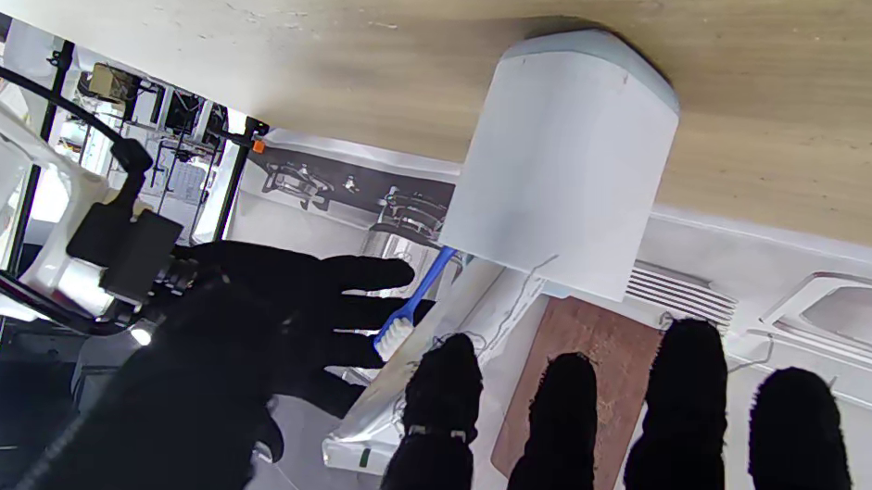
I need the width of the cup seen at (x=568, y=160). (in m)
0.094 m, roughly.
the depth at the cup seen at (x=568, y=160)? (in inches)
8.8 in, roughly.
